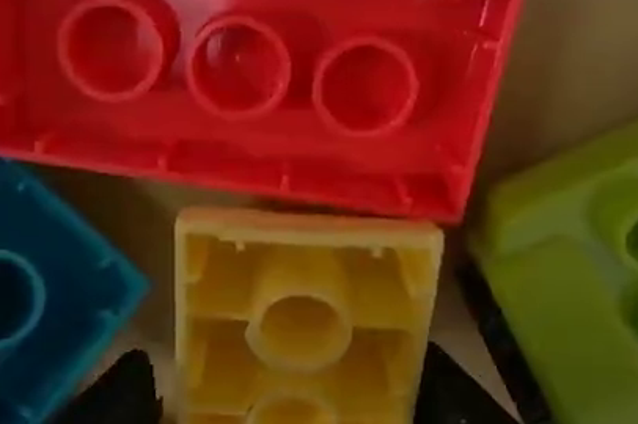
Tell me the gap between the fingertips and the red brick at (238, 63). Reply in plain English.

Roughly 1.9 inches.

